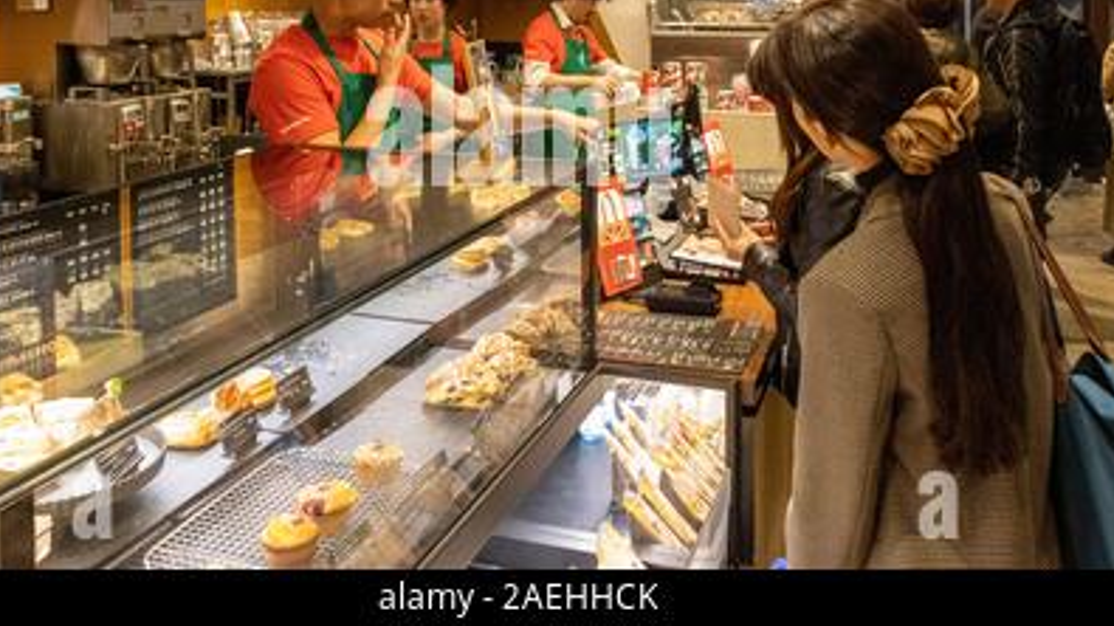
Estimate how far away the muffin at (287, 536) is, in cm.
150.1
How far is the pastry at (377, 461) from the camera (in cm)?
174.6
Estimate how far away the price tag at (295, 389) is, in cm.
184.7
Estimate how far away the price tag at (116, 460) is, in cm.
142.6
